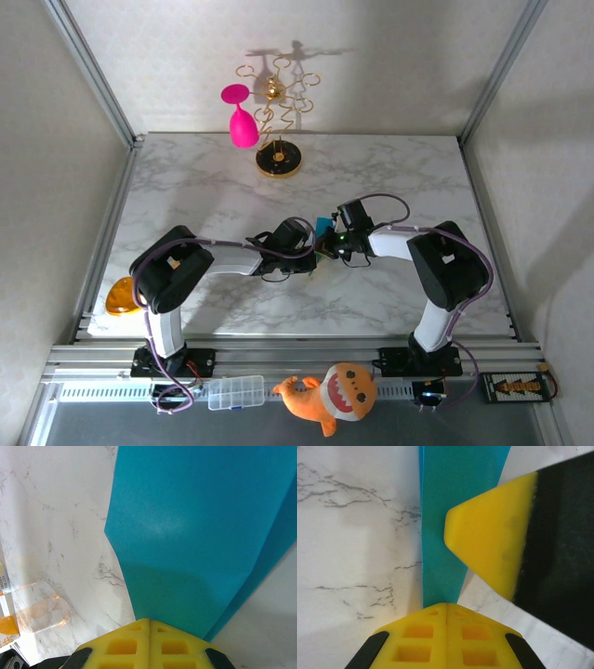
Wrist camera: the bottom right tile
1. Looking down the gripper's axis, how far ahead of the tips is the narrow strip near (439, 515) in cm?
1.2 centimeters
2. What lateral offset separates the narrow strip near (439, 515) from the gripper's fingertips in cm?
left: 0.4 centimeters
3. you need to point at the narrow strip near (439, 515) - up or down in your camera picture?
up
